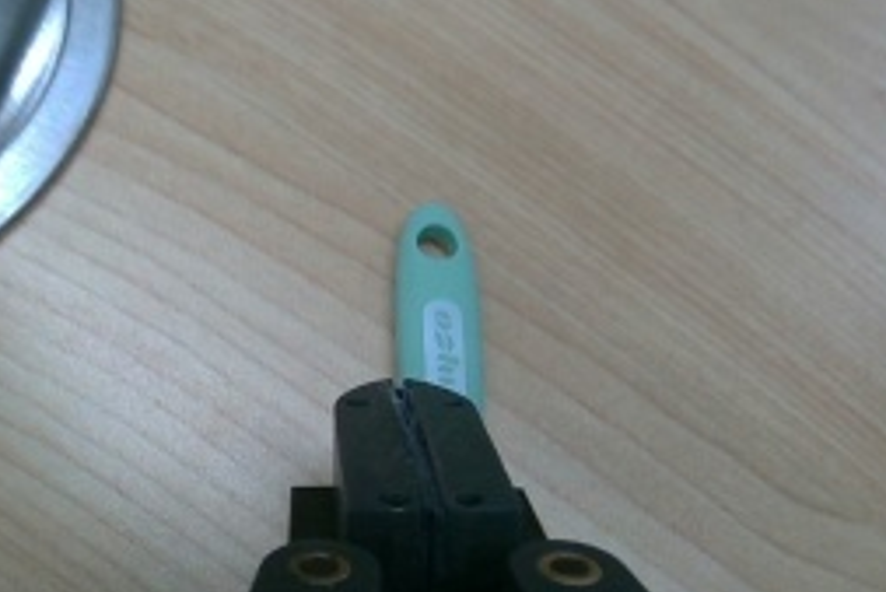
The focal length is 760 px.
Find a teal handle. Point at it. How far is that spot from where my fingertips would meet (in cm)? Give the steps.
Where the fingertips would meet: pixel (391, 439), depth: about 11.2 cm
Teal handle: pixel (439, 317), depth: about 13.7 cm
Forward = object depth - fingertip depth = 13.7 - 11.2 = 2.5 cm
Right of the fingertips: about 1.1 cm
Down from the fingertips: about -2.1 cm
Straight-line distance = sqrt(forward^2 + right^2 + down^2) = sqrt(2.5^2 + 1.1^2 + (-2.1)^2) = 3.4 cm
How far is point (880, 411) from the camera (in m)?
0.146
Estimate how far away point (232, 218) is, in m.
0.143
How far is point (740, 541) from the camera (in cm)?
13.5
